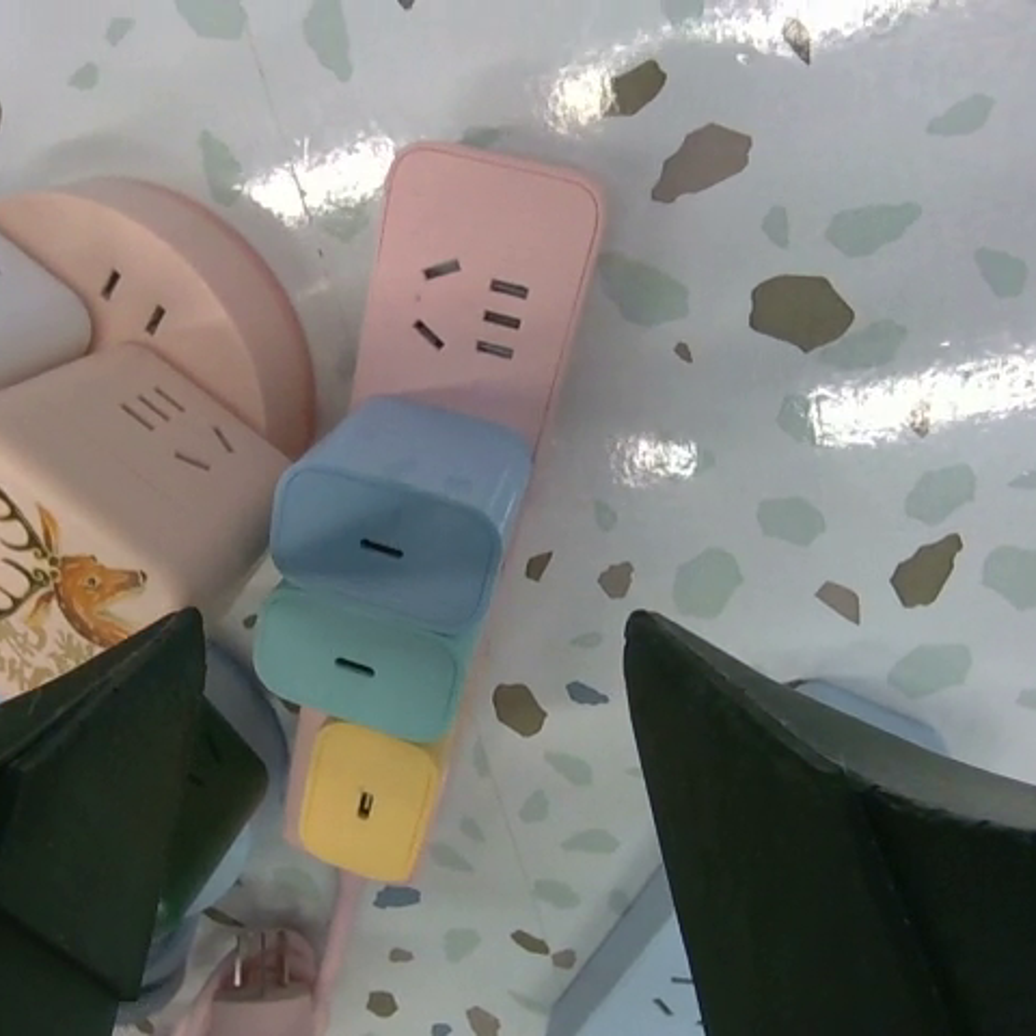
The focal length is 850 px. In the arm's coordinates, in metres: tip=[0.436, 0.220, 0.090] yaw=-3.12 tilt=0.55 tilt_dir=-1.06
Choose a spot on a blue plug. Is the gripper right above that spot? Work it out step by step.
Blue plug: pixel (396, 516)
Spot straight below the gripper: (425, 612)
Error right in the picture ≈ -0.005 m
Error up in the picture ≈ 0.018 m
Picture right, in the arm's axes = (cos(yaw), sin(yaw)) = (cos(-3.12), sin(-3.12)) = (-1.000, -0.022)
Picture up, in the arm's axes = (-sin(yaw), cos(yaw)) = (0.022, -1.000)
Move = error right × picture right + error up × picture up = -0.005 × (-1.000, -0.022) + 0.018 × (0.022, -1.000) = (0.005, -0.018) m
Goal = tip + move = (0.436, 0.220) + (0.005, -0.018) = (0.441, 0.202) m
Distance to move = √(0.005² + (-0.018)²) = 0.019 m
Lined up (within 0.02 m)? 0.019 < 0.02, so yes
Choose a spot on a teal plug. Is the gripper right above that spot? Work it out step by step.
Teal plug: pixel (352, 663)
Spot straight below the gripper: (425, 612)
Error right in the picture ≈ -0.014 m
Error up in the picture ≈ -0.014 m
Picture right, in the arm's axes = (cos(yaw), sin(yaw)) = (cos(-3.12), sin(-3.12)) = (-1.000, -0.022)
Picture up, in the arm's axes = (-sin(yaw), cos(yaw)) = (0.022, -1.000)
Move = error right × picture right + error up × picture up = -0.014 × (-1.000, -0.022) + (-0.014) × (0.022, -1.000) = (0.014, 0.014) m
Goal = tip + move = (0.436, 0.220) + (0.014, 0.014) = (0.450, 0.234) m
Distance to move = √(0.014² + 0.014²) = 0.01980 m
Lined up (within 0.02 m)? 0.01980 < 0.02, so yes
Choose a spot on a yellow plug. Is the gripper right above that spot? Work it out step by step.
Yellow plug: pixel (372, 788)
Spot straight below the gripper: (425, 612)
Error right in the picture ≈ -0.012 m
Error up in the picture ≈ -0.046 m
Picture right, in the arm's axes = (cos(yaw), sin(yaw)) = (cos(-3.12), sin(-3.12)) = (-1.000, -0.022)
Picture up, in the arm's axes = (-sin(yaw), cos(yaw)) = (0.022, -1.000)
Move = error right × picture right + error up × picture up = -0.012 × (-1.000, -0.022) + (-0.046) × (0.022, -1.000) = (0.011, 0.046) m
Goal = tip + move = (0.436, 0.220) + (0.011, 0.046) = (0.447, 0.266) m
Distance to move = √(0.011² + 0.046²) = 0.047 m
Lined up (within 0.02 m)? 0.047 ≥ 0.02, so no
